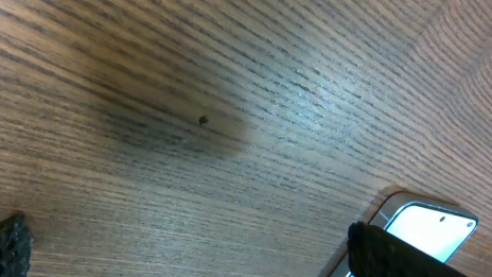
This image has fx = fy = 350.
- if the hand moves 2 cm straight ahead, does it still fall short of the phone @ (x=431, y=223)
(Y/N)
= Y.
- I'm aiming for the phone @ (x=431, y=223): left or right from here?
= right
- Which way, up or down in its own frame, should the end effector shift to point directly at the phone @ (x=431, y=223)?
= Down.
